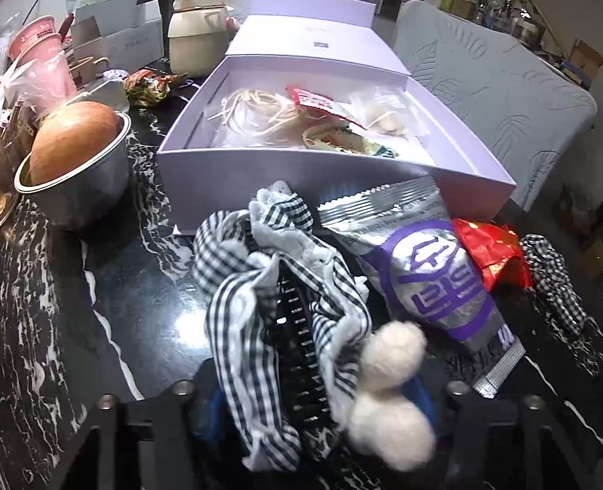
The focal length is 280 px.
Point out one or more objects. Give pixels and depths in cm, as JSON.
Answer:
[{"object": "checked hair clip", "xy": [283, 317], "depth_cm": 8.9}]

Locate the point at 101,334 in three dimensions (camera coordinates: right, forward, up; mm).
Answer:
(-108, 114, -46)

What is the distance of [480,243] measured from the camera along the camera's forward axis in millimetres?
147

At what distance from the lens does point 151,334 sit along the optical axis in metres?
0.120

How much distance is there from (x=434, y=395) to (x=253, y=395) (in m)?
0.055

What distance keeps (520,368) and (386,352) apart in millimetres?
131

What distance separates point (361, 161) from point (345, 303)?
7.8 cm

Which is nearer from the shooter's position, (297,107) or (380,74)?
(297,107)

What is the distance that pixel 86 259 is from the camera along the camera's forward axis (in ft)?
0.463

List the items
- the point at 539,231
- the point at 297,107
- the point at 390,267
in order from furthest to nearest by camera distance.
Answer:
1. the point at 539,231
2. the point at 297,107
3. the point at 390,267

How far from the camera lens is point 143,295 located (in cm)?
13.3

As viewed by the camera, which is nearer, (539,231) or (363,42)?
(539,231)

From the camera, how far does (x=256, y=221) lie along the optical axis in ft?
0.315

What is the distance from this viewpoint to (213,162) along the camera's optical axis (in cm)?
12.4

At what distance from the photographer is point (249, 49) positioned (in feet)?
0.855

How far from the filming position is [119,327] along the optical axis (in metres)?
0.119

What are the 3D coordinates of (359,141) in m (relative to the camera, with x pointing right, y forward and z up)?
(0.047, 0.218, 0.087)

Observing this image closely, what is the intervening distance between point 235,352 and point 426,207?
0.326ft
